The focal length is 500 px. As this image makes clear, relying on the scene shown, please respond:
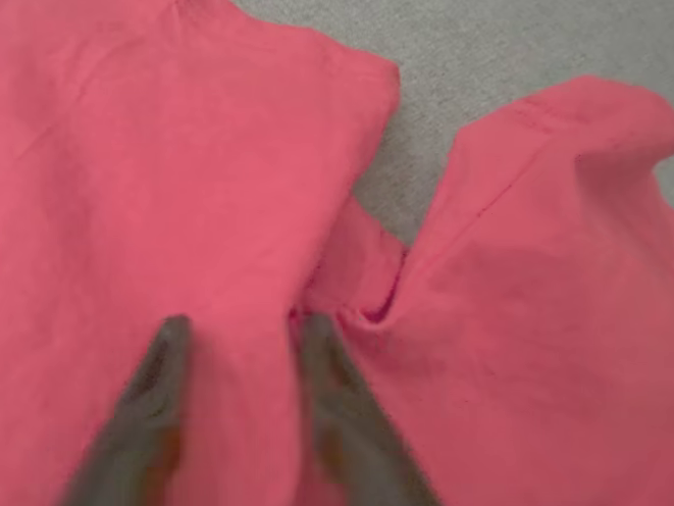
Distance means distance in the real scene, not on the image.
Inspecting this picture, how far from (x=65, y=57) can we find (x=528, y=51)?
169mm

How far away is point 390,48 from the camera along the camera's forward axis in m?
0.190

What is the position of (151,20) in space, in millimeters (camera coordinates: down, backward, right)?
(-82, -171, -65)

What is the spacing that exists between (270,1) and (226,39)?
2.7 centimetres

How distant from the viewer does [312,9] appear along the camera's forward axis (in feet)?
0.627

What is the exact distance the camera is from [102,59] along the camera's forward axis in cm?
15.7

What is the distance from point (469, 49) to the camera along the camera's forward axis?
0.657 feet

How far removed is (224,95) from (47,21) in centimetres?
6.8

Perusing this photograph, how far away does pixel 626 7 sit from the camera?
0.242 m

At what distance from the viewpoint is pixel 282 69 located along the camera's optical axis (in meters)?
0.168

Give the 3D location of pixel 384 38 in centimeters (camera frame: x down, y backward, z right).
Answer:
(-7.8, -19.2, 1.7)

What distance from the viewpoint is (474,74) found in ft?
0.639

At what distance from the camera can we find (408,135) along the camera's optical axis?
0.569ft
